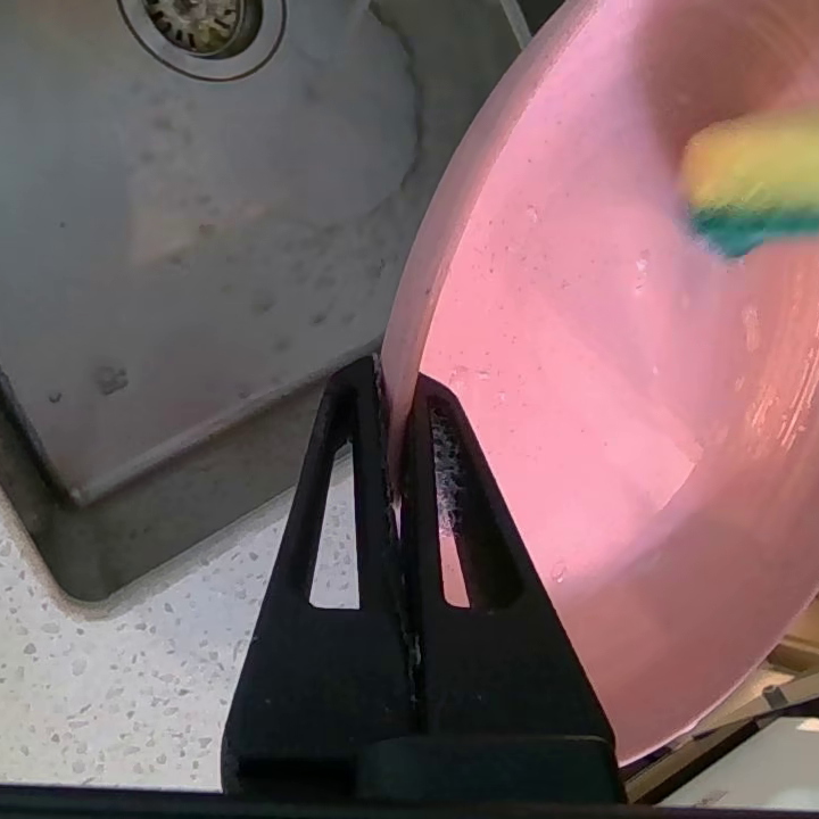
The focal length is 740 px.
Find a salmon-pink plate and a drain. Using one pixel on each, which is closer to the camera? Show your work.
Salmon-pink plate: pixel (685, 385), depth ≈ 20.0 cm
Drain: pixel (209, 38), depth ≈ 51.3 cm
Compare the depths: 20.0 < 51.3
Closer: salmon-pink plate
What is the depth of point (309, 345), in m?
0.52
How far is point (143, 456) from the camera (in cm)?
47.2
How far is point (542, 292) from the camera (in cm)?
16.1
